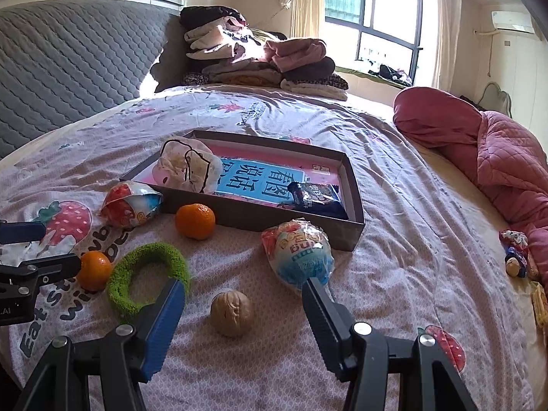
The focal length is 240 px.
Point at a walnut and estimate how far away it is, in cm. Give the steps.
Position in the image: (231, 313)
Edge pixels: (209, 314), (254, 314)
Apparent span = 254 - 209 = 45 px
Physical span ≈ 3.2 cm
Distance = focal length · physical span / apparent span = 240 · 3.2 / 45 = 17.1 cm
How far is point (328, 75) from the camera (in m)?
1.048
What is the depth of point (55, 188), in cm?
30.2
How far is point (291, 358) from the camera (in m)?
0.150
